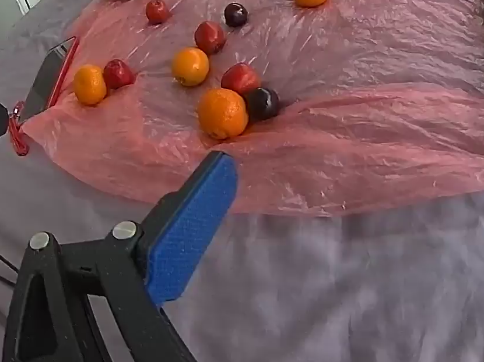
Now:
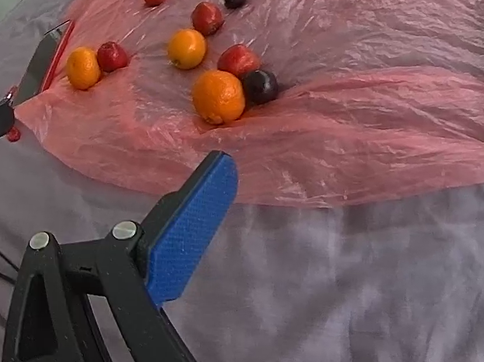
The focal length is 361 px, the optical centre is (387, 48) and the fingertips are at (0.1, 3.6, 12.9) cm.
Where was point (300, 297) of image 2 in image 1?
[302, 300]
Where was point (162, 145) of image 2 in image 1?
[170, 159]
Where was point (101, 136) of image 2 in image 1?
[111, 151]
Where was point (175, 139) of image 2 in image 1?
[182, 154]
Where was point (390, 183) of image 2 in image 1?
[385, 194]
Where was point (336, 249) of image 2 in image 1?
[335, 256]
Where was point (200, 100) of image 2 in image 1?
[205, 117]
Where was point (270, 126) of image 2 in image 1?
[272, 141]
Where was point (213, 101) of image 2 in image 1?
[218, 117]
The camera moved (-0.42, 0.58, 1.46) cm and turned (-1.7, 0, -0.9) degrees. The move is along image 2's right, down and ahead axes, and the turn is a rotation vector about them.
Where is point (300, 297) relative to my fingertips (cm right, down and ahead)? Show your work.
Same point in image 1: (302, 300)
Lens distortion: too large to triangulate
Estimated depth ≈ 15.2 cm
Right of the camera ≈ -4.6 cm
Down from the camera ≈ 13.1 cm
From the fingertips = (right, down, depth) - fingertips = (-4.6, 13.1, 15.2) - (0.1, 3.6, 12.9) = (-4.7, 9.5, 2.3) cm
Would closing now pinch that exact spot? no
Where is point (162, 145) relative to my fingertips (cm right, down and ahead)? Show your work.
Same point in image 1: (170, 159)
Lens distortion: too large to triangulate
Estimated depth ≈ 21.5 cm
Right of the camera ≈ -16.1 cm
Down from the camera ≈ 6.9 cm
From the fingertips = (right, down, depth) - fingertips = (-16.1, 6.9, 21.5) - (0.1, 3.6, 12.9) = (-16.2, 3.3, 8.6) cm
Would closing now pinch that exact spot? no
